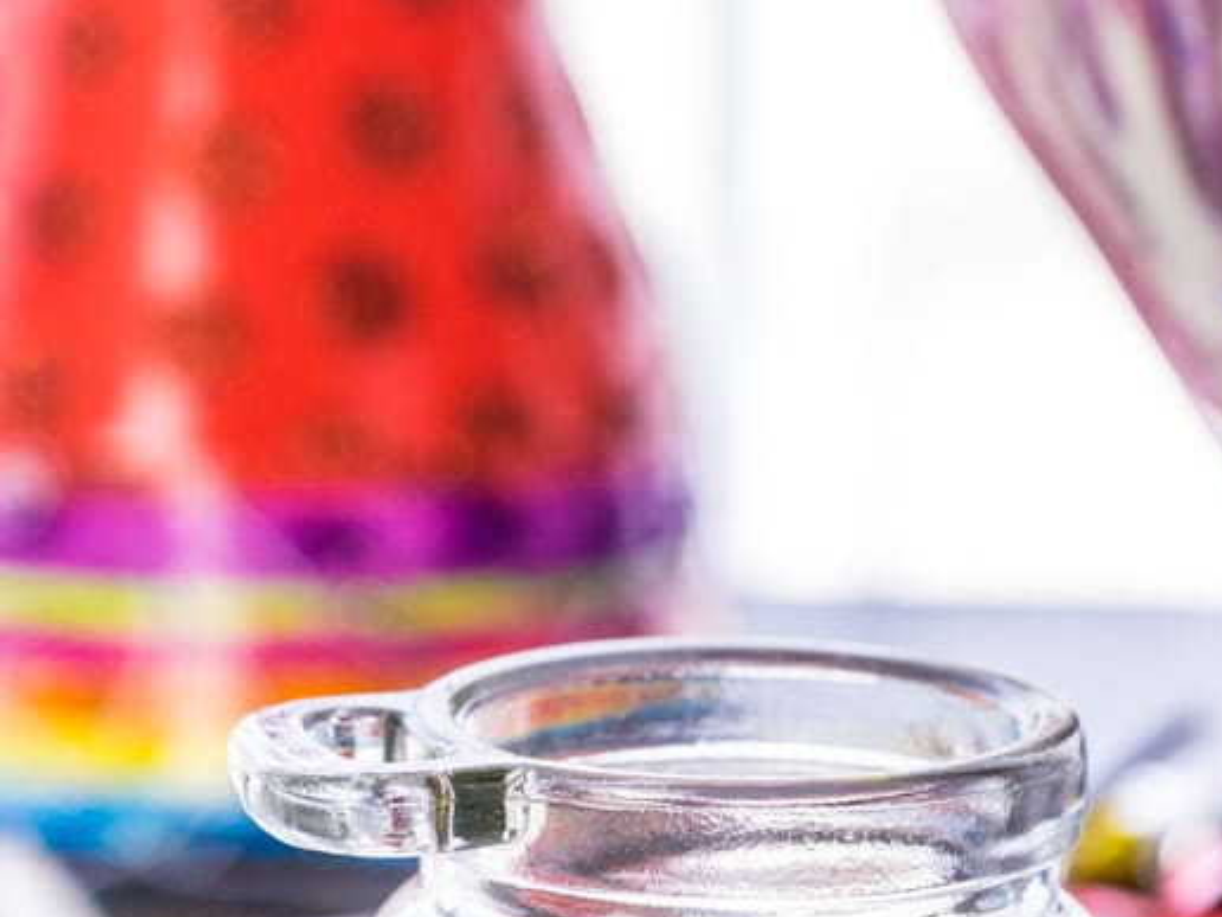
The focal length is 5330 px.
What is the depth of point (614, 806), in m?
0.42
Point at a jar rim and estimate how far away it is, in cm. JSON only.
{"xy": [657, 676], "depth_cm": 46.7}
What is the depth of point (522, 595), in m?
0.64
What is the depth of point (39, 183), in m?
0.63
